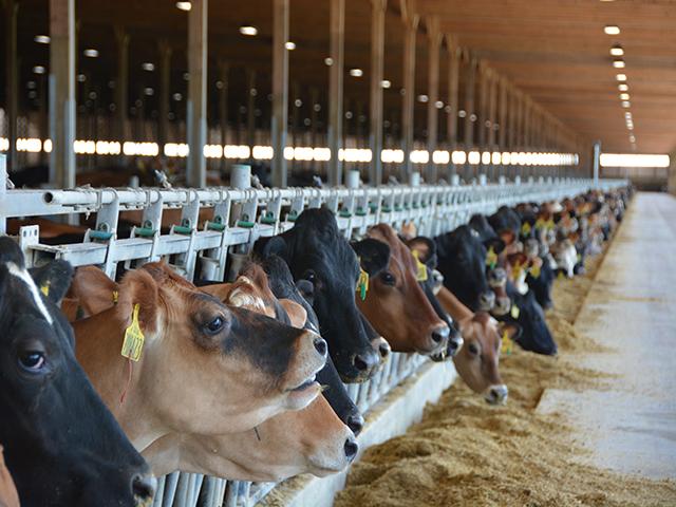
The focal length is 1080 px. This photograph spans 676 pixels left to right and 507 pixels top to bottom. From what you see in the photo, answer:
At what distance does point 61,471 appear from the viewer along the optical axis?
7.77 feet

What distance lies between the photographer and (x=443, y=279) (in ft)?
28.6

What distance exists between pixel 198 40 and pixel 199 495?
678 centimetres

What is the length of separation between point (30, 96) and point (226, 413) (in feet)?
141

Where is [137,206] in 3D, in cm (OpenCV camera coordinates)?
(-79, -19, 429)

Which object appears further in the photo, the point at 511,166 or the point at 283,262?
the point at 511,166

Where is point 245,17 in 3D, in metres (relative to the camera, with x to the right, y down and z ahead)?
(-1.94, -4.97, 22.75)

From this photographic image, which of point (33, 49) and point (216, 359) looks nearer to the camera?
point (216, 359)

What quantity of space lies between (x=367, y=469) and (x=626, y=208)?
49166mm

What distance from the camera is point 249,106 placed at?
105 feet

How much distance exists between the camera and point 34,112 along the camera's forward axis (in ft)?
155

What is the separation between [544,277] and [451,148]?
37.5 feet

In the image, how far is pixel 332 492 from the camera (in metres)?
6.10

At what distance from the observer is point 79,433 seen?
7.86 feet

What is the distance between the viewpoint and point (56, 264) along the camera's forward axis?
2.63m

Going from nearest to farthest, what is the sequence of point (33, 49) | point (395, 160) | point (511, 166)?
1. point (33, 49)
2. point (511, 166)
3. point (395, 160)

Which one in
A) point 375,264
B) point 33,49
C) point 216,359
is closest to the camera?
point 216,359

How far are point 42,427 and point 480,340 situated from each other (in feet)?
20.6

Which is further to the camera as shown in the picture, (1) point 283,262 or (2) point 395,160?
(2) point 395,160

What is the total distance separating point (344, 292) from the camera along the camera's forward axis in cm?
502

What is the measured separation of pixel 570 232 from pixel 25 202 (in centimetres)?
1653

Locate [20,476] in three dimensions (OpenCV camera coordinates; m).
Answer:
(-0.69, 0.49, 2.36)

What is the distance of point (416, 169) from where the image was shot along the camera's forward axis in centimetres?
5556
